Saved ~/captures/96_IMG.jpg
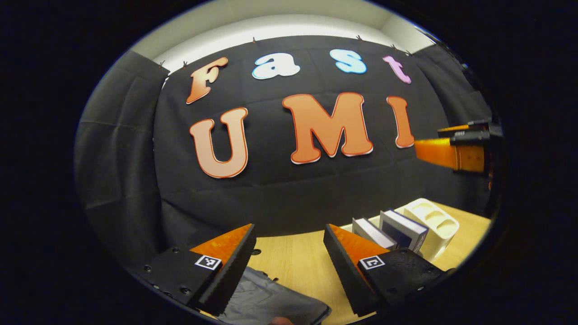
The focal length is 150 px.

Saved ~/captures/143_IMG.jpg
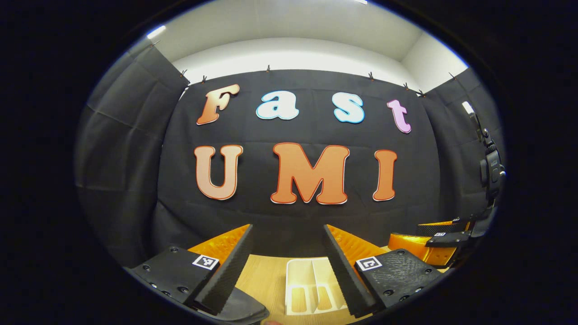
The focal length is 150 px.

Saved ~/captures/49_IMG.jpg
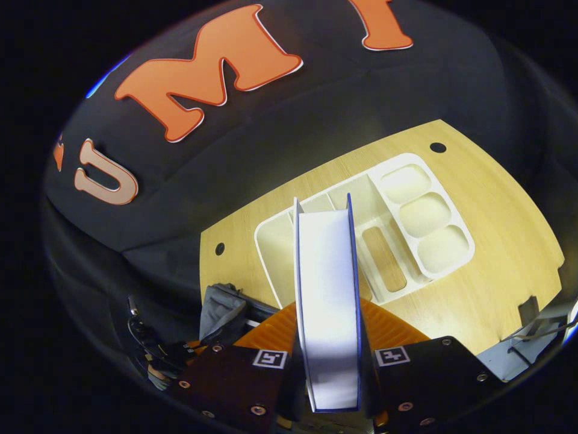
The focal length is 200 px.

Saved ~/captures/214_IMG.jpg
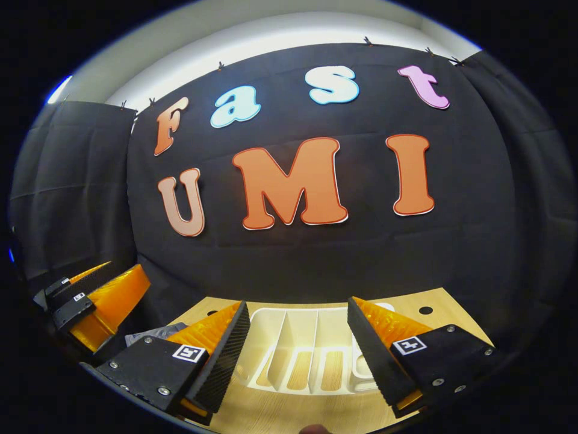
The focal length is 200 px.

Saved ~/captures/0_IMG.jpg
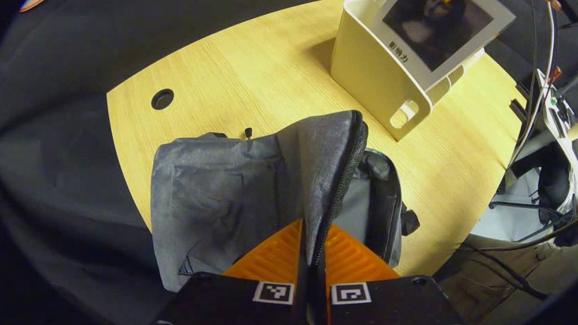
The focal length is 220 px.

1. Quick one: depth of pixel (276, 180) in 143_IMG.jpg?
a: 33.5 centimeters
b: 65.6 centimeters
b: 65.6 centimeters
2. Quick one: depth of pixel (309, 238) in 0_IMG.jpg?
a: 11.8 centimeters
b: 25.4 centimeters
a: 11.8 centimeters
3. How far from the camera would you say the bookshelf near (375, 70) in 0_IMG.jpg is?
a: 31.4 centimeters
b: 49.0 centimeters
a: 31.4 centimeters
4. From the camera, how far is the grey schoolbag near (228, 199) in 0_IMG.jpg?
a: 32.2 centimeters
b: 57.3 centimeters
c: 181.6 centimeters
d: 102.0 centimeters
a: 32.2 centimeters
